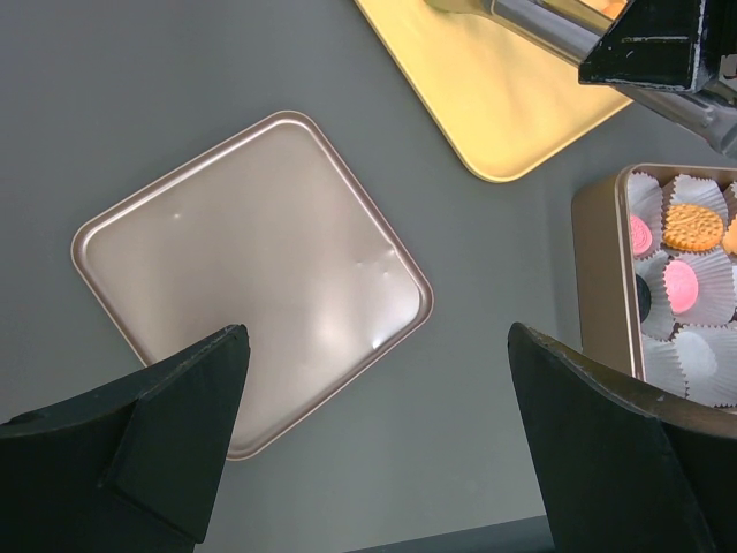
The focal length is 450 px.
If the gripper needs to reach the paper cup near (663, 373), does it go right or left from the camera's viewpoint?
Right.
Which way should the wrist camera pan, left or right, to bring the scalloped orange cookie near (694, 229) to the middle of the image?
Right.
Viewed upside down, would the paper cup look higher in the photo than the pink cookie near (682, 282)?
Yes.
